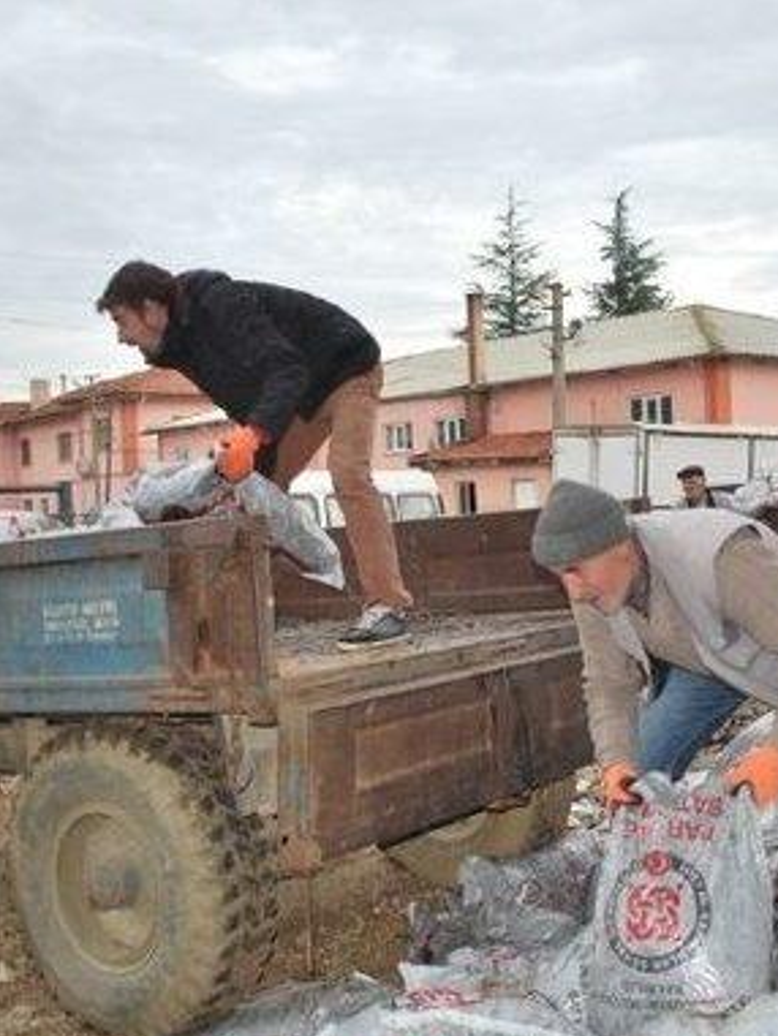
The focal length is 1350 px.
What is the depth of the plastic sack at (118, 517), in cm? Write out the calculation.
Edge pixels: (91, 525), (145, 524)
Real size: about 22.7 cm
Size in the image = sqrt((145 - 91)^2 + (525 - 524)^2) = 54 px
Distance from the camera = focal length * real size / size in the image = 1350 * 22.7 / 54 = 567.5 cm
